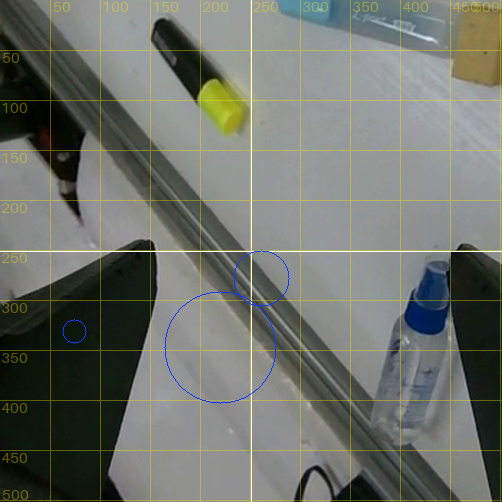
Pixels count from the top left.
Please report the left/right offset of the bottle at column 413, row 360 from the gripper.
right 0.057 meters
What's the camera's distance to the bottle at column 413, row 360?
0.315 meters
